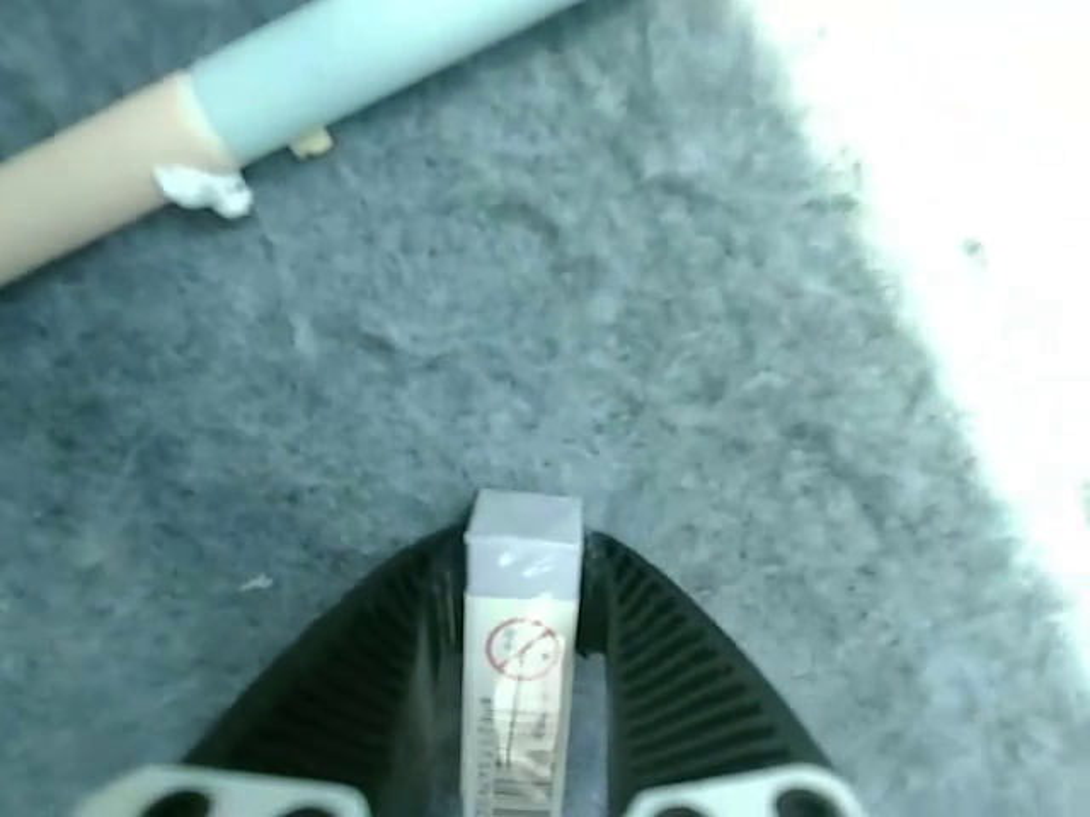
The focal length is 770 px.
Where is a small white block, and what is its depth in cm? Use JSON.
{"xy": [520, 679], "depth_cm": 10.9}
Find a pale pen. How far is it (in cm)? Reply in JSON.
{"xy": [343, 51], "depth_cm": 9.0}
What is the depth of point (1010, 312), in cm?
10.9
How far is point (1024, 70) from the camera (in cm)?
10.0
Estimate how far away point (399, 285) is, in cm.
10.7
